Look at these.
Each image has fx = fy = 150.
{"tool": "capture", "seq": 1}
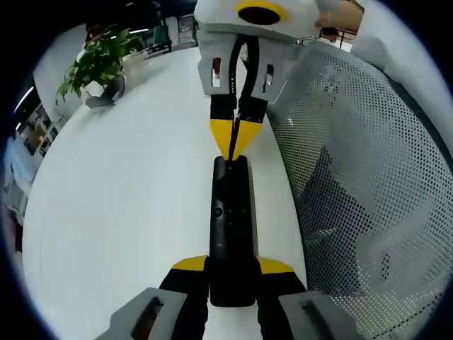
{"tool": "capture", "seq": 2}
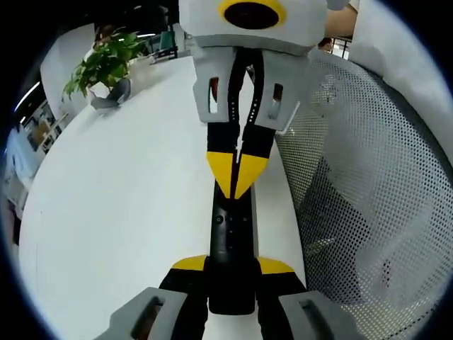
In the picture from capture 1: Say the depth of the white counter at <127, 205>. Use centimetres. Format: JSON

{"value_cm": 15.6}

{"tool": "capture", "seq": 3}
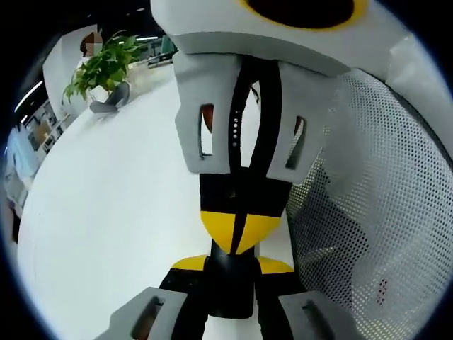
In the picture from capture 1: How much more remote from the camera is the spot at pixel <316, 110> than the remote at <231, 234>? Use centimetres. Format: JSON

{"value_cm": 4.4}

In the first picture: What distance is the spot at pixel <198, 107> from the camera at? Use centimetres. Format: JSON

{"value_cm": 25.6}

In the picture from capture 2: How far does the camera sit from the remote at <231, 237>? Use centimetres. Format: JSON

{"value_cm": 11.8}

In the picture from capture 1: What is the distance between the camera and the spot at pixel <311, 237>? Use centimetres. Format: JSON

{"value_cm": 14.4}

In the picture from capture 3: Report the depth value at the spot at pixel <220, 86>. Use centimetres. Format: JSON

{"value_cm": 4.9}

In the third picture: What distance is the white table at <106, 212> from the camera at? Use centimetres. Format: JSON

{"value_cm": 15.0}

